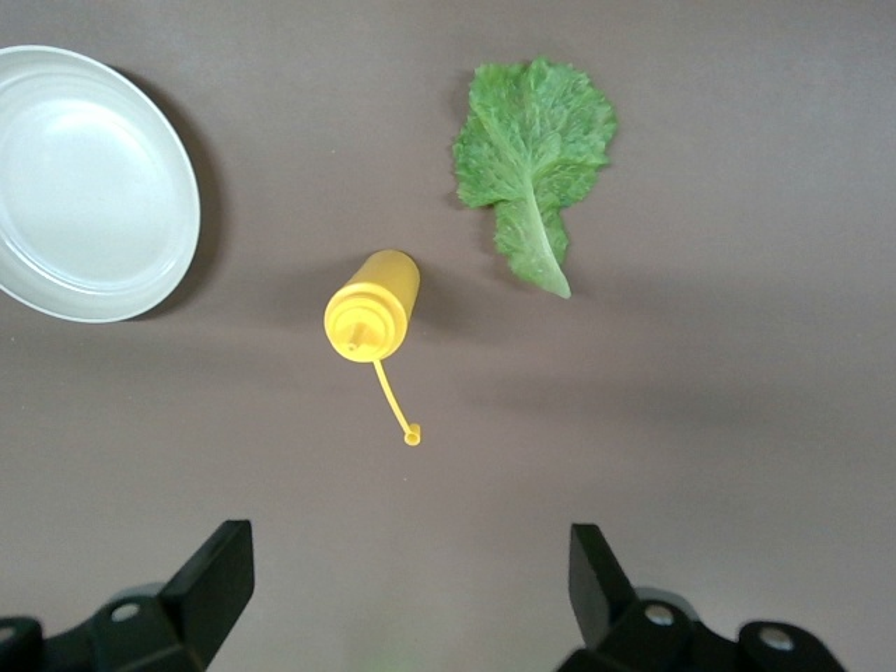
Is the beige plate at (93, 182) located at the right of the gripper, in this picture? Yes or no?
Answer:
No.
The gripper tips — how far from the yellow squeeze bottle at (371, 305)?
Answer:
Approx. 161 mm.
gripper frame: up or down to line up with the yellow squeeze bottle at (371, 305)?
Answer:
Up.
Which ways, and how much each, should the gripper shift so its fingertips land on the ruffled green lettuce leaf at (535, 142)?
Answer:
Right by 74 mm, up by 174 mm and forward by 249 mm.
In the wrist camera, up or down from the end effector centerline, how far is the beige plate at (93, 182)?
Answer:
Up by 150 mm.
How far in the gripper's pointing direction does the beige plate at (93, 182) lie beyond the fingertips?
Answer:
Approx. 275 mm.
